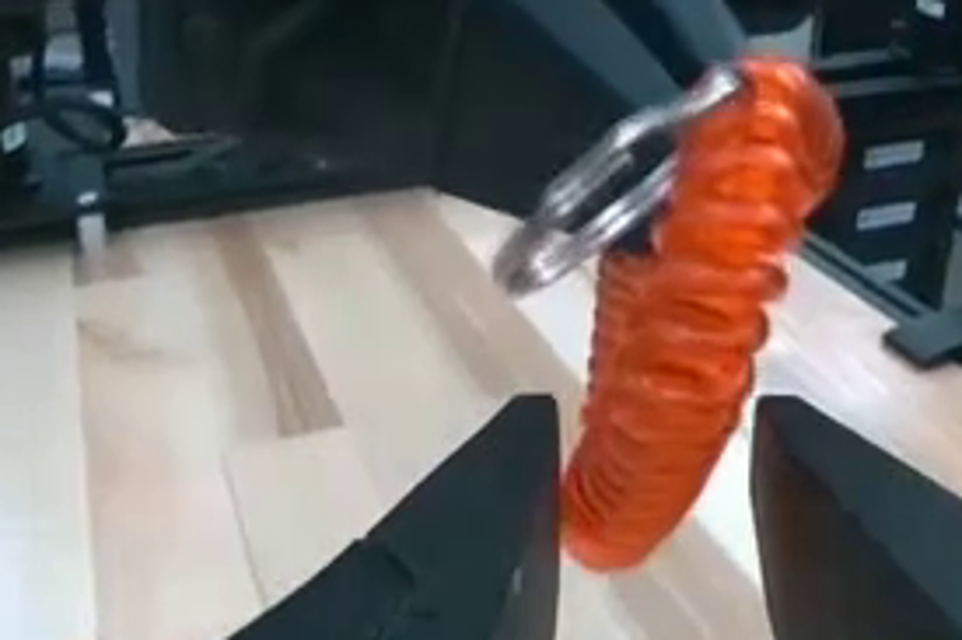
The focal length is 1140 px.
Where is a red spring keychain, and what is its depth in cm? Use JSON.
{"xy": [680, 316], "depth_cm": 10.1}
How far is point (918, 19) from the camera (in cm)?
76.7
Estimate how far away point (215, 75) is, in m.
0.135
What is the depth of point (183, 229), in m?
0.568
